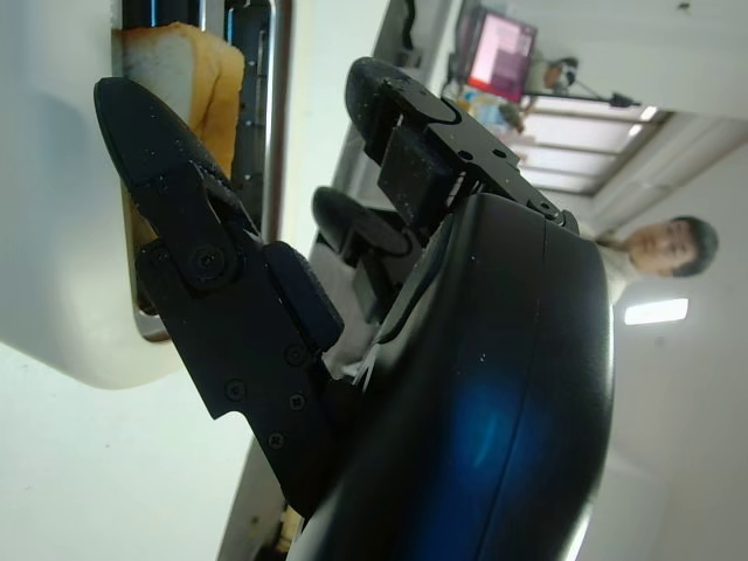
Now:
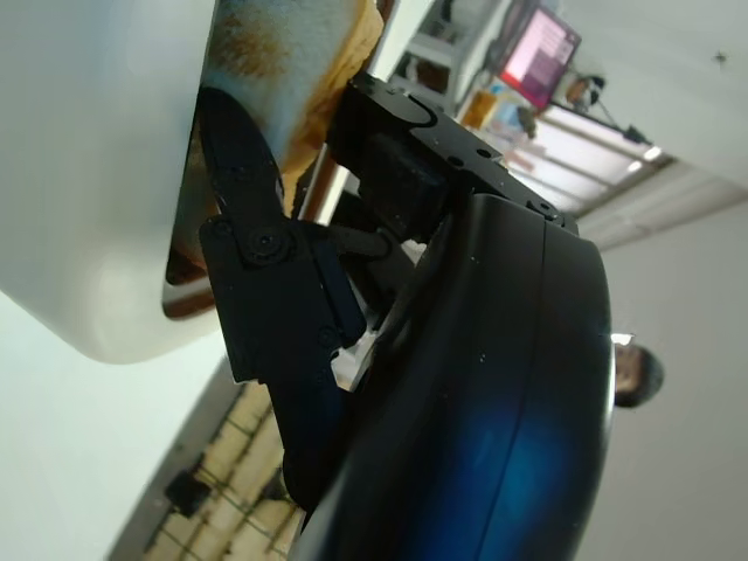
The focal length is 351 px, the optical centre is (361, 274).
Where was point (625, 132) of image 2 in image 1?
[611, 101]
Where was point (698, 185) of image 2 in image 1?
[704, 130]
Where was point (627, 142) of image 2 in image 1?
[615, 109]
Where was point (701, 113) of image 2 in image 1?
[683, 61]
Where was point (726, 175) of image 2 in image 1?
[729, 113]
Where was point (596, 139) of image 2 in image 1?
[586, 115]
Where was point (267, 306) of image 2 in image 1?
moved
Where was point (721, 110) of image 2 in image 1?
[701, 52]
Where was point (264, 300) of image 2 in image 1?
moved
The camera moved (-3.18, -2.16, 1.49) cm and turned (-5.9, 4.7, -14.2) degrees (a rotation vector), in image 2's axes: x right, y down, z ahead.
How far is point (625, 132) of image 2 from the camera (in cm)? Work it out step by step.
In image 1: (611, 101)
Lens distortion: small
With the camera's turn undone = (611, 101) rotated by (5.9, -4.7, 14.2) degrees = (618, 130)
Disparity in x = 618 - 625 = -7 px, too small to triangulate
Depth by eye ≈ 310.0 cm
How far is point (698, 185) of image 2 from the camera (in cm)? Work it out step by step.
In image 1: (704, 130)
Lens distortion: too large to triangulate
Depth by eye ≈ 316.8 cm
